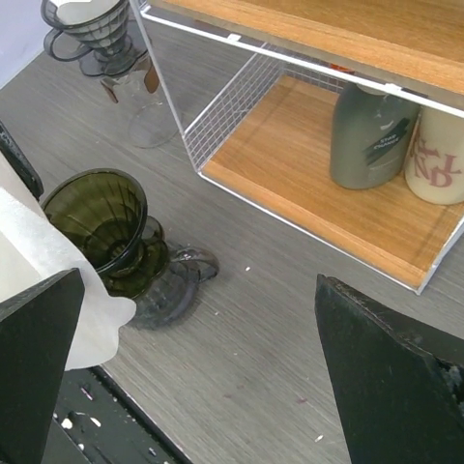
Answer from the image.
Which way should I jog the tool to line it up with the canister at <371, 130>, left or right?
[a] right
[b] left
a
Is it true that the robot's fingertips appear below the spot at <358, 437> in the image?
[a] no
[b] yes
a
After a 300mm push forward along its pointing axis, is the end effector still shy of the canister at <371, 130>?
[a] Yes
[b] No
b
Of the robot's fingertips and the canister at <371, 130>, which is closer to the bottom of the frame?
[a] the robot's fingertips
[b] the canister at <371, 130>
a
